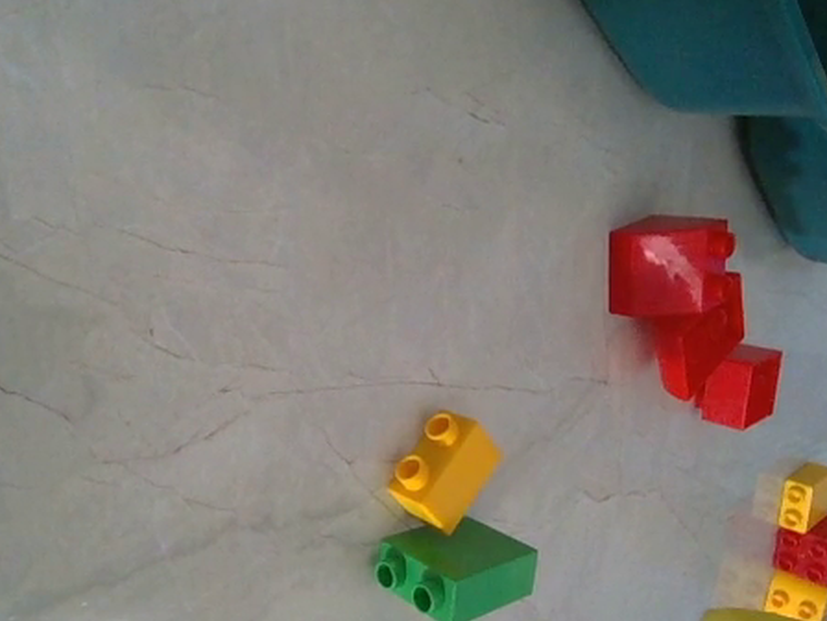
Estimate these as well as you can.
- If a horizontal line swept up the image from its bottom edge, which would it touch first, the red lego seen at (x=667, y=261) or the green brick seen at (x=466, y=575)?
(A) the red lego (B) the green brick
- B
- Is the pixel column number of the red lego seen at (x=667, y=261) higher than that of the image's centre column?
(A) no (B) yes
- B
- Reading the scene right to left like a line of text, which comes first, the red lego seen at (x=667, y=261) or the green brick seen at (x=466, y=575)?
(A) the green brick (B) the red lego
- B
